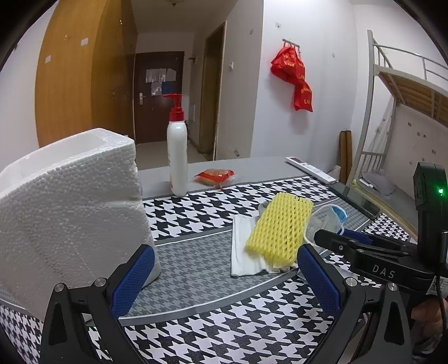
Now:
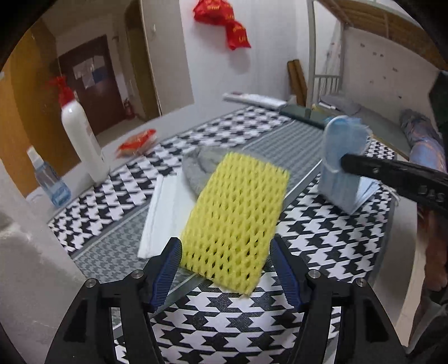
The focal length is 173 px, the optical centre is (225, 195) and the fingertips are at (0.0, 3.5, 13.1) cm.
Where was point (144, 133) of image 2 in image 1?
[225, 172]
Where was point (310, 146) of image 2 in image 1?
[346, 221]
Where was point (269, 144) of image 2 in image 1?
[318, 213]
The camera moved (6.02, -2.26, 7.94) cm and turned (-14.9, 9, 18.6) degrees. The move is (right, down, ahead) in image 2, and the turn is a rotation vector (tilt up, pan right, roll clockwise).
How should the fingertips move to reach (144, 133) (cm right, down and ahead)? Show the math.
In image 1: (225, 172)
Lens distortion: too large to triangulate
Depth by eye ≈ 28.3 cm
Right of the camera ≈ -15.0 cm
Down from the camera ≈ -11.4 cm
From the fingertips = (right, down, depth) - fingertips = (-15.0, -11.4, 28.3) - (0.0, 3.5, 13.1) = (-15.0, -14.9, 15.2) cm
Would the fingertips close on that exact spot? no
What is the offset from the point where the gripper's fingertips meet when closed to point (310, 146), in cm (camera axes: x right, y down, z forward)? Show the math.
In image 1: (346, 221)
Lens distortion: too large to triangulate
Depth by eye ≈ 25.4 cm
Right of the camera ≈ 14.3 cm
Down from the camera ≈ -8.1 cm
From the fingertips = (right, down, depth) - fingertips = (14.3, -8.1, 25.4) - (0.0, 3.5, 13.1) = (14.3, -11.6, 12.3) cm
Would the fingertips close on that exact spot? no
